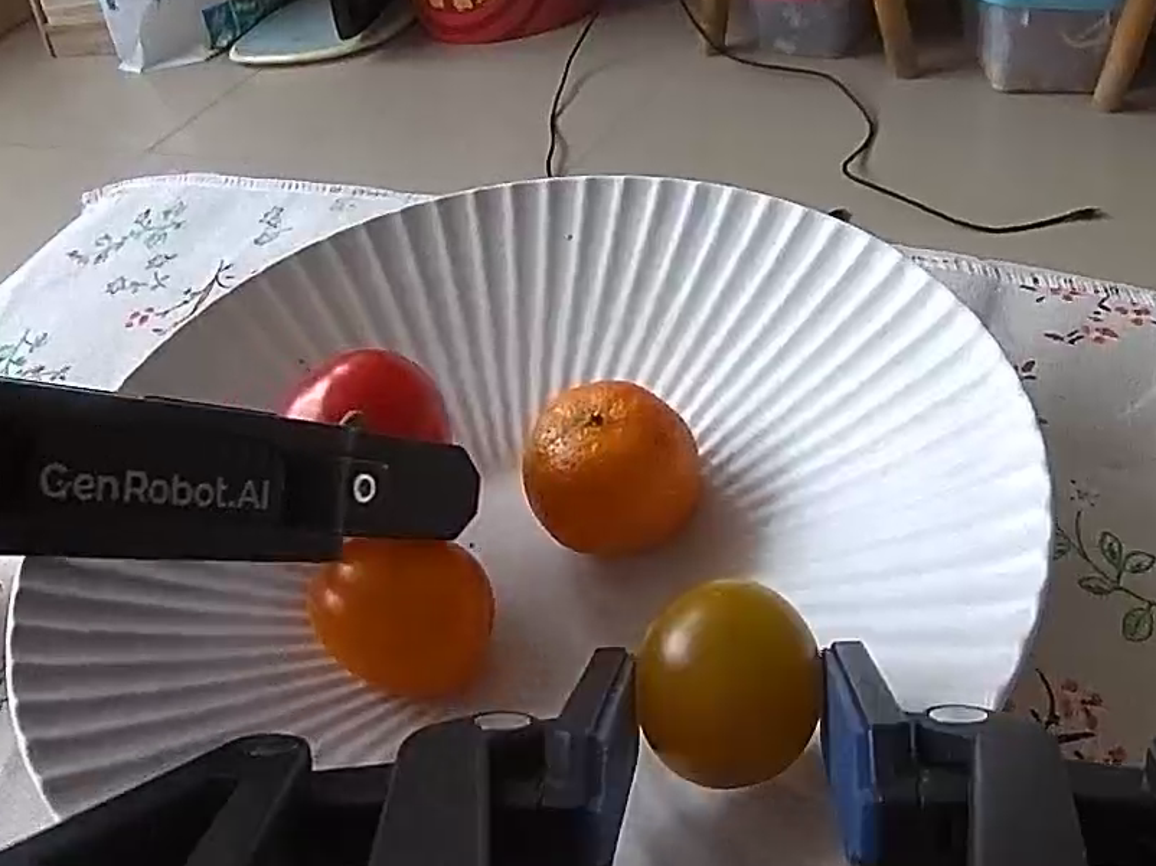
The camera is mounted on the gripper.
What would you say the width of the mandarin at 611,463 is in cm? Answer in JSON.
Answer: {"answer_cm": 3.7}
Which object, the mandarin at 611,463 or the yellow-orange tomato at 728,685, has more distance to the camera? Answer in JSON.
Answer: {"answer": "mandarin"}
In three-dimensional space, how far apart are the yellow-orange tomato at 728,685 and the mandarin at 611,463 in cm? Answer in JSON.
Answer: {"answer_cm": 8.5}
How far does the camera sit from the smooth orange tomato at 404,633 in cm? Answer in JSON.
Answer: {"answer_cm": 19.2}
